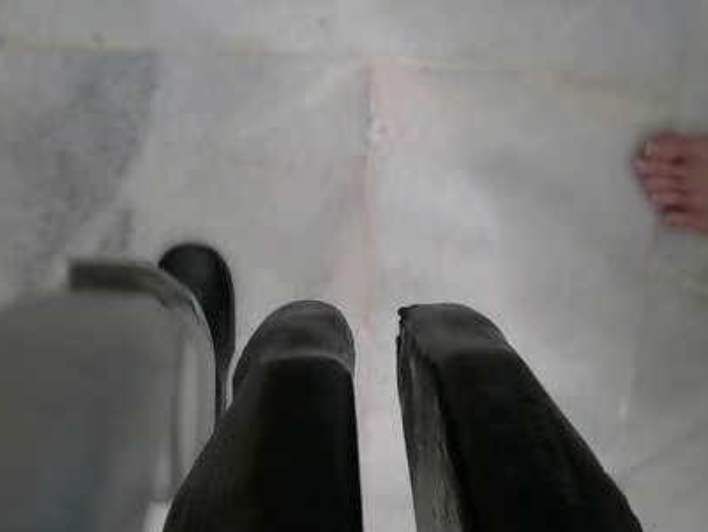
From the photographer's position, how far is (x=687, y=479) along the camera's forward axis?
0.73 metres

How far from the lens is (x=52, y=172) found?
23.90 inches

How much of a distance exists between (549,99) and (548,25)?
0.07 m

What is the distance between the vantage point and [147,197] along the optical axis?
0.62m

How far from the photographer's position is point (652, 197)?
26.50 inches

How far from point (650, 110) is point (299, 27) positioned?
334 millimetres

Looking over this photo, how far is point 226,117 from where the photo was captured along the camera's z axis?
2.027 ft

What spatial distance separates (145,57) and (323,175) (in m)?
0.18

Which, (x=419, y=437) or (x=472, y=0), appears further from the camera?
(x=472, y=0)

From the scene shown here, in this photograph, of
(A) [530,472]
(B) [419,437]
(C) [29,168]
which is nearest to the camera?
(A) [530,472]

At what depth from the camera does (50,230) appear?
61.1 centimetres

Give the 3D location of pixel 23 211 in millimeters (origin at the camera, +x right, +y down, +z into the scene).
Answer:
(-285, -47, 607)

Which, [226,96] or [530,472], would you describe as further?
[226,96]

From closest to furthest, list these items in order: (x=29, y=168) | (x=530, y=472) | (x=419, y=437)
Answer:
(x=530, y=472) → (x=419, y=437) → (x=29, y=168)

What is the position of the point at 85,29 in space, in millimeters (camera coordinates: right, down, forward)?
(-227, -199, 598)

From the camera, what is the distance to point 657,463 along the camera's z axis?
0.72 meters

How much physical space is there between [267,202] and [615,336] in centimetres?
35.6

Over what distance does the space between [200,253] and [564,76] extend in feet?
1.20

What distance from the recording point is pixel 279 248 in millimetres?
634

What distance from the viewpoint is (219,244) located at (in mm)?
628

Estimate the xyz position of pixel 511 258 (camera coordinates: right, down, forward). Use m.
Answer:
(0.145, -0.006, 0.665)

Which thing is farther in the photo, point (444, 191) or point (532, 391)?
point (444, 191)

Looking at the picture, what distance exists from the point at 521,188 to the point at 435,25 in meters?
0.17
